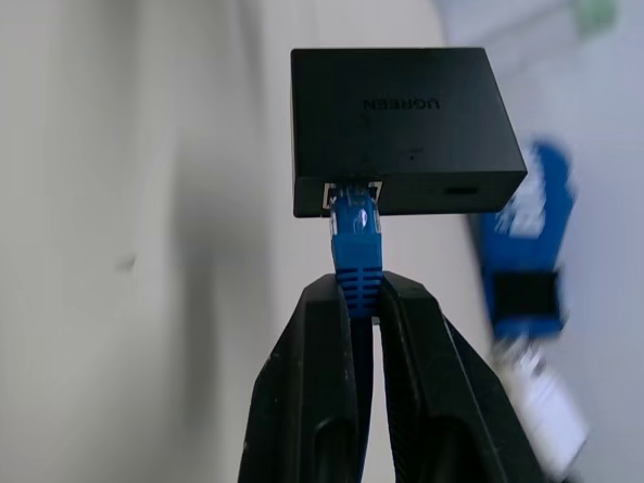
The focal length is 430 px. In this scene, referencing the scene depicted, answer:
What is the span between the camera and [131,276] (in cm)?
13.5

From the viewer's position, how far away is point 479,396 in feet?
0.20

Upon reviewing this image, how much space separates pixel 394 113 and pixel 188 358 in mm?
103

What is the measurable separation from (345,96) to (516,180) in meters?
0.05

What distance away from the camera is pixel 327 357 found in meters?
0.07

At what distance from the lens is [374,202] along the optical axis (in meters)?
0.10

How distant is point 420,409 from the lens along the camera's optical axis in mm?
60

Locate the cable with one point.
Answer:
(355, 231)

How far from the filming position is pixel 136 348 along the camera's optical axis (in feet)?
0.42

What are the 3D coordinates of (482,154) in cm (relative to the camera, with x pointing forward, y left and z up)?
(10.3, -3.8, 2.1)

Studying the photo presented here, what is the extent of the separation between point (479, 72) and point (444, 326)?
7.7cm

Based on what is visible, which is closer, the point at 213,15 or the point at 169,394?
the point at 169,394

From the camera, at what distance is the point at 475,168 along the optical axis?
0.329 feet

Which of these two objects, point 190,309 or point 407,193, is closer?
point 407,193

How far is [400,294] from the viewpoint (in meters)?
0.08

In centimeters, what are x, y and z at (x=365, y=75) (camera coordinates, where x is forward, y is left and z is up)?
(11.1, -1.1, 4.3)

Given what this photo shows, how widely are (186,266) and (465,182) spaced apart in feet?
0.33

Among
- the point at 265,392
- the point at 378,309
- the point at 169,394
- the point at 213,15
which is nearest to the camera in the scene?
the point at 265,392
